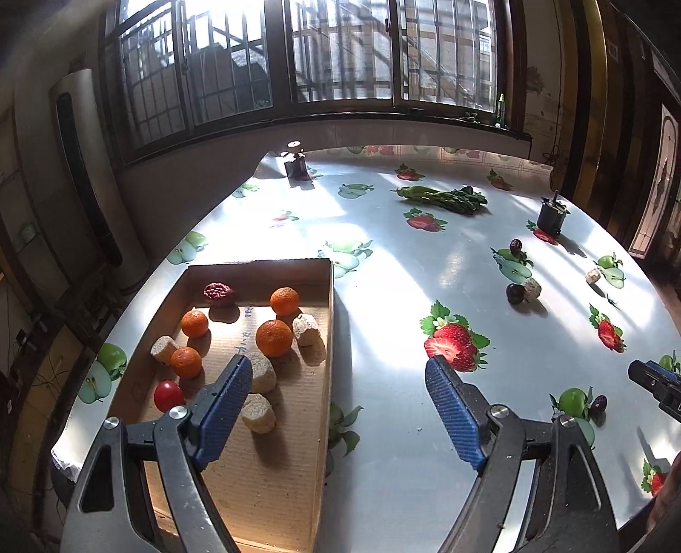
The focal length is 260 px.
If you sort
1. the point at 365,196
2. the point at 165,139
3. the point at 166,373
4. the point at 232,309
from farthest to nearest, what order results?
the point at 165,139, the point at 365,196, the point at 232,309, the point at 166,373

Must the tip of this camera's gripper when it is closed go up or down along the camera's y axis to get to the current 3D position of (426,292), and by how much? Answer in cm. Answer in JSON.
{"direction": "up", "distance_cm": 2.8}

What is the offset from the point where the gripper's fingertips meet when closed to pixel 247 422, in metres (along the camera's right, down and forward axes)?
(-0.070, 0.069, 0.041)

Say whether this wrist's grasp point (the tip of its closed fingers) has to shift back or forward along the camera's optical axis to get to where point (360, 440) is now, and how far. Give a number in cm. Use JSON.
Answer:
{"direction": "forward", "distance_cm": 5.4}

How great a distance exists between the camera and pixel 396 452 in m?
0.174

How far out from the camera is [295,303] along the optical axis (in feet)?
0.918

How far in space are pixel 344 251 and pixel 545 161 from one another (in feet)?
5.080

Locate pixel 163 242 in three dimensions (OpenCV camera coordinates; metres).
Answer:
(-1.370, -0.347, 1.690)

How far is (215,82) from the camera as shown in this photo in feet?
3.738

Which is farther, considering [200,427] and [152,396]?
[152,396]

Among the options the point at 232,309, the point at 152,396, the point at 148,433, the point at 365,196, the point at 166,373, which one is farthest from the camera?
the point at 365,196

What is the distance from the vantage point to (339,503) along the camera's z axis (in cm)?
14.5

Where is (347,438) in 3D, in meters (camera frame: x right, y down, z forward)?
(0.007, 0.123, 0.187)

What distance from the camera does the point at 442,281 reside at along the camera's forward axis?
0.318 m

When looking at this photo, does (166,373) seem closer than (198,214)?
Yes

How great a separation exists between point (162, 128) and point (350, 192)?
1.796 meters

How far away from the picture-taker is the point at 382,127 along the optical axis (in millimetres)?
1126

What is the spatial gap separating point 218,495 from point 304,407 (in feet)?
0.372

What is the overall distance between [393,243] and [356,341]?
0.187m

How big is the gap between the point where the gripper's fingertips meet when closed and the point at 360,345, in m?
0.130

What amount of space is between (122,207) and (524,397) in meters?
2.185

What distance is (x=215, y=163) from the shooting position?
4.280ft

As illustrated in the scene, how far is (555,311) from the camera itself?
0.260 metres

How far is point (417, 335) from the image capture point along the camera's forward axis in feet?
0.851

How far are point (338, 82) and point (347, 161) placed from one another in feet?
2.854

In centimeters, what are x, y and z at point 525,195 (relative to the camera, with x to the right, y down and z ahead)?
(51.1, -25.1, 55.3)
